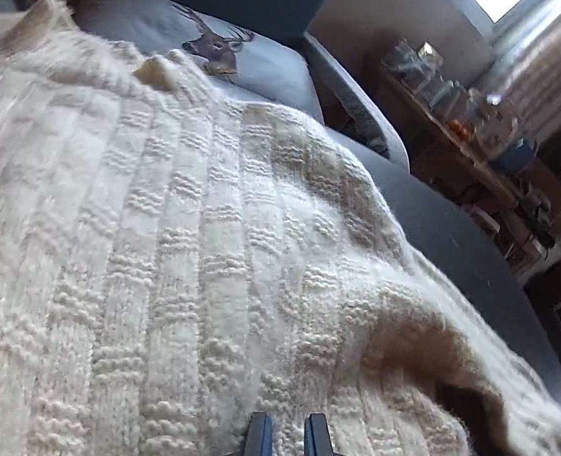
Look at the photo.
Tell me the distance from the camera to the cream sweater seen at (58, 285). 10.6 cm.
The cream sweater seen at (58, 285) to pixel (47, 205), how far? 3.5 cm.
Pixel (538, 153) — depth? 180.0 cm.
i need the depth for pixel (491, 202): 123.9 cm.
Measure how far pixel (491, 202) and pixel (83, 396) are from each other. 141.6 cm.
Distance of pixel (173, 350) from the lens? 10.9 cm.
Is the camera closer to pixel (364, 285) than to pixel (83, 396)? No.
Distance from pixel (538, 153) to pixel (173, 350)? 230.0 cm.
